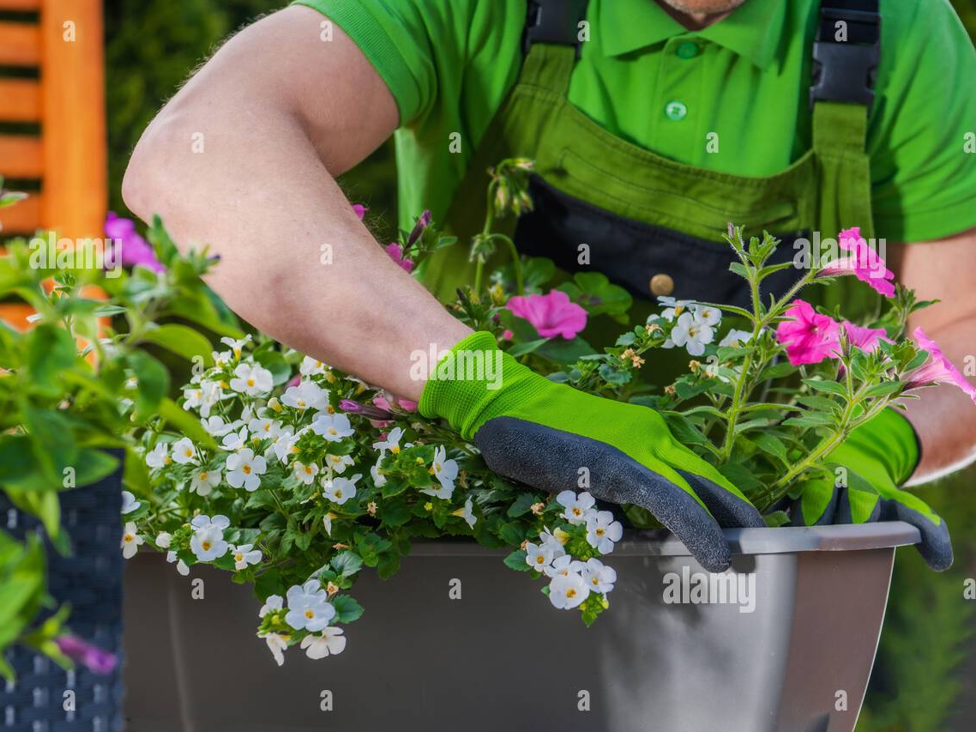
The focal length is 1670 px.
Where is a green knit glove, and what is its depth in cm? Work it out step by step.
Location: (582, 445)
Edges: (435, 372), (760, 525)
Size in pixels = √((760 - 435)² + (525 - 372)²) = 359 px
True size ≈ 23.3 cm
Distance from the camera = focal length · true size / size in pixels = 1670 · 23.3 / 359 = 108.4 cm
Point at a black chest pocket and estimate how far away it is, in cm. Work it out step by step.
Location: (639, 250)
Edges: (519, 219), (786, 288)
Size in pixels = √((786 - 519)² + (288 - 219)²) = 276 px
True size ≈ 25.3 cm
Distance from the camera = focal length · true size / size in pixels = 1670 · 25.3 / 276 = 153.1 cm
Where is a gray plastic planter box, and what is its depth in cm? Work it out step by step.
Location: (531, 650)
Edges: (129, 673), (876, 633)
Size in pixels = √((876 - 129)² + (673 - 633)²) = 748 px
True size ≈ 49.0 cm
Distance from the camera = focal length · true size / size in pixels = 1670 · 49.0 / 748 = 109.4 cm
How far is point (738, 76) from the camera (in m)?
1.541
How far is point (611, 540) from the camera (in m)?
1.058
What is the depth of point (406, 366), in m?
1.139
